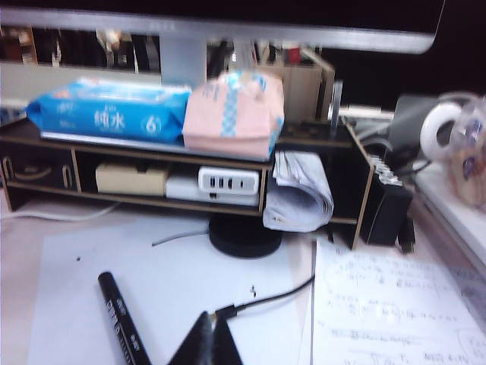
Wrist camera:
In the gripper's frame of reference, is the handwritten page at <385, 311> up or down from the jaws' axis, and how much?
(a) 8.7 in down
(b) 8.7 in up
(a) 8.7 in down
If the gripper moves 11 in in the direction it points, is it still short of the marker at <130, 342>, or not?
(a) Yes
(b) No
(b) No
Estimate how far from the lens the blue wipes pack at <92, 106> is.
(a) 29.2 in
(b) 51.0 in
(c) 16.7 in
(c) 16.7 in
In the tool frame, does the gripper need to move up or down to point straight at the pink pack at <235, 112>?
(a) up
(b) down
(b) down
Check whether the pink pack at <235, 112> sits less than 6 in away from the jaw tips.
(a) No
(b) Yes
(a) No
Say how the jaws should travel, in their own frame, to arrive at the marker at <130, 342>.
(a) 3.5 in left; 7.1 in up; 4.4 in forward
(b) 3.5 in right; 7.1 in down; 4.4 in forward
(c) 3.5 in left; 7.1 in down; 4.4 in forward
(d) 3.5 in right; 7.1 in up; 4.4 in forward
(c) 3.5 in left; 7.1 in down; 4.4 in forward
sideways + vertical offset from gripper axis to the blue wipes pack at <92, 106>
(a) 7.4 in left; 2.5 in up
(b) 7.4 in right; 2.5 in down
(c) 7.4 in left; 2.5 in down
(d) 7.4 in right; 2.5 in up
(c) 7.4 in left; 2.5 in down
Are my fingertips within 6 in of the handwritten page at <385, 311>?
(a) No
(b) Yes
(a) No
